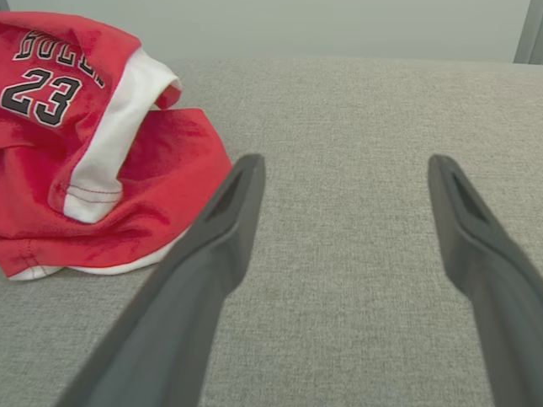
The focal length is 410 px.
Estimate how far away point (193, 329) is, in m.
0.067
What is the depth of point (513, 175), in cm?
28.2
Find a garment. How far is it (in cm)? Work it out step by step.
Position in the image: (84, 170)
Endpoints: (73, 267), (74, 16)
Apparent size = √((74 − 73)² + (267 − 16)²) = 251 px
True size ≈ 13.4 cm
Depth = focal length × true size / apparent size = 410 × 13.4 / 251 = 21.9 cm
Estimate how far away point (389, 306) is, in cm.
20.4
